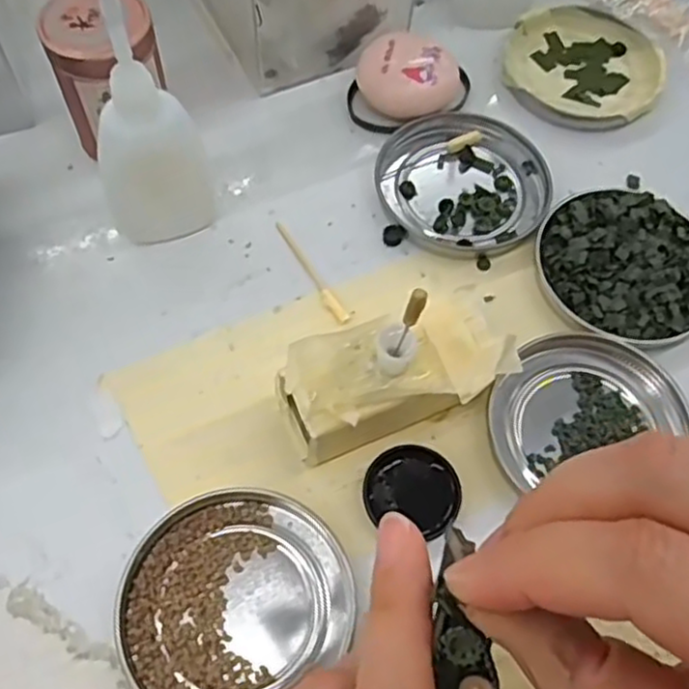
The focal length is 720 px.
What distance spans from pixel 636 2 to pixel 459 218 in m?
0.17

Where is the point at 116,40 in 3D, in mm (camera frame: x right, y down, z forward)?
(-77, -103, 246)

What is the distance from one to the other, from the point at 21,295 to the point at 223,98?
0.14m

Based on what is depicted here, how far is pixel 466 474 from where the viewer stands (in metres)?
0.28

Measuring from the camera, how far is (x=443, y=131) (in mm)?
358

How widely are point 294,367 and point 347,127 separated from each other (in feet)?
0.51

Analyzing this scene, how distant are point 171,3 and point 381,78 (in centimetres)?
13.4

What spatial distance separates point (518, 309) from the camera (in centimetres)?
31.3

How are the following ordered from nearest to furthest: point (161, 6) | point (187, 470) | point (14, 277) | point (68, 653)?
point (68, 653), point (187, 470), point (14, 277), point (161, 6)

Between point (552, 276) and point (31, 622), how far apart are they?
0.24 meters

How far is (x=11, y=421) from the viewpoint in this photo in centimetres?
28.2

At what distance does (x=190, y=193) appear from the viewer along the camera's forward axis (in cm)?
30.6

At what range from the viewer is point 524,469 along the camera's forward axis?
0.919ft

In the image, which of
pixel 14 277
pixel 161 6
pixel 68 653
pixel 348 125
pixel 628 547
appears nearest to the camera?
pixel 628 547

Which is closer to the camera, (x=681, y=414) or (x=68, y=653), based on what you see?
(x=68, y=653)

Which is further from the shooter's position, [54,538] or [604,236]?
[604,236]

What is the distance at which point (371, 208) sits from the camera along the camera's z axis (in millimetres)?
333

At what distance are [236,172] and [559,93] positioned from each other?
16.9cm

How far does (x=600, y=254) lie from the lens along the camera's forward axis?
12.39 inches

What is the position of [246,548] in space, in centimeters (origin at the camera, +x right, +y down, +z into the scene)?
(-3.5, 7.4, 26.2)

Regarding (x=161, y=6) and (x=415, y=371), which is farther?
(x=161, y=6)

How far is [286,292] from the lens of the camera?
314 millimetres

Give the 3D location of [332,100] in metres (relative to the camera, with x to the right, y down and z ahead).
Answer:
(-0.006, -0.122, 0.364)
